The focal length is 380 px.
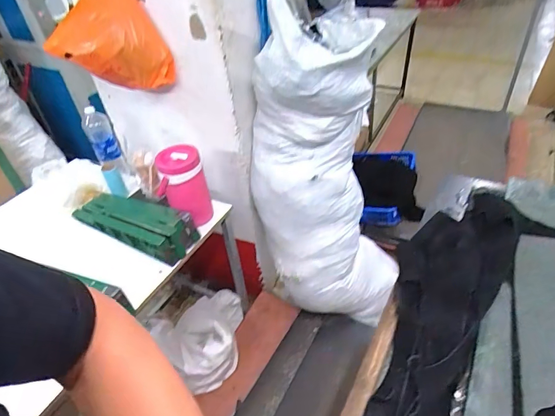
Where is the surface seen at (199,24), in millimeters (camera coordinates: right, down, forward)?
(-237, -560, 1159)

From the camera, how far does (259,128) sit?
1.318 meters

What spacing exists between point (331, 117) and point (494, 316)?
2.525 ft

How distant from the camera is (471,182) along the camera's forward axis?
844mm

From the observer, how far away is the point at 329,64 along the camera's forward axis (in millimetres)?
1037

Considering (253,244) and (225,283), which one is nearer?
(253,244)

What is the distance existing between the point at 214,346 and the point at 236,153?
0.710 m

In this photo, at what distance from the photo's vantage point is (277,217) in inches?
55.96

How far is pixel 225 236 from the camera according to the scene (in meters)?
1.698

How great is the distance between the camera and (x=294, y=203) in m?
1.344

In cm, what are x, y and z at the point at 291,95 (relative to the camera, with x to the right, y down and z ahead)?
(4.1, -32.3, 109.7)

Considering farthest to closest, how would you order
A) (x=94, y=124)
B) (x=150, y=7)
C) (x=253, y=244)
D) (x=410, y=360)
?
(x=253, y=244) → (x=94, y=124) → (x=150, y=7) → (x=410, y=360)

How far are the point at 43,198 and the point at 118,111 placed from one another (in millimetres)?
461

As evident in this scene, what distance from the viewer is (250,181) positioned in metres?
1.439

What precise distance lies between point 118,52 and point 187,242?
0.618m

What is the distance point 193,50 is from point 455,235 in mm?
1001

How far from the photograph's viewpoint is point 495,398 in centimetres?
49.7

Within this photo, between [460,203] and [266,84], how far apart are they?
0.683 m

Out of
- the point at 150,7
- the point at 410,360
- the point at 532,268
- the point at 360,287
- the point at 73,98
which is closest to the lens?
the point at 410,360

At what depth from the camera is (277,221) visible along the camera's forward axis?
143.6cm

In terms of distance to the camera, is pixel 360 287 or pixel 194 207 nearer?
pixel 194 207

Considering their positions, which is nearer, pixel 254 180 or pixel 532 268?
pixel 532 268

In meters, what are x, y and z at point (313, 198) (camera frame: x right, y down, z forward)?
(0.126, -0.032, 1.312)
